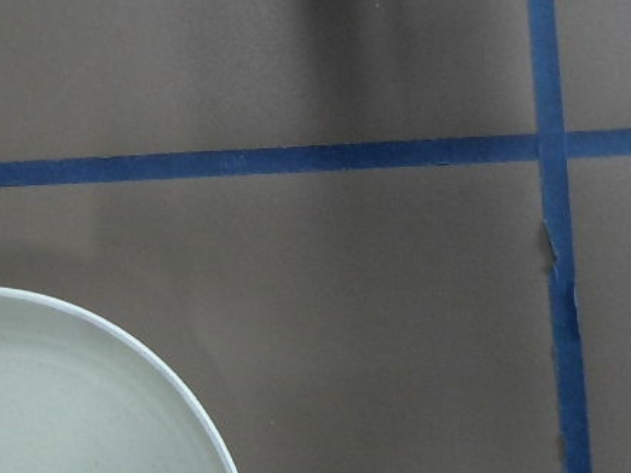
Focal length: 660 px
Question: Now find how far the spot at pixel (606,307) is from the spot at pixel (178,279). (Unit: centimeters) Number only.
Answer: 16.0

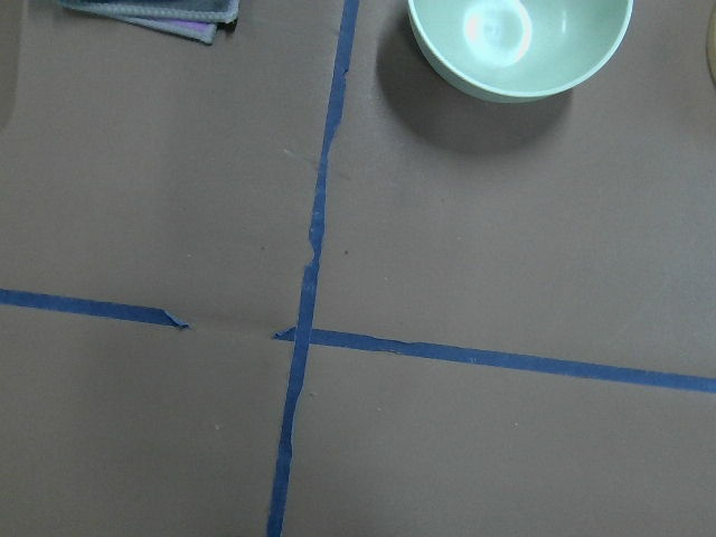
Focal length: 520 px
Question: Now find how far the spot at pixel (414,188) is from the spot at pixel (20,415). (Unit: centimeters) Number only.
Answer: 28.9

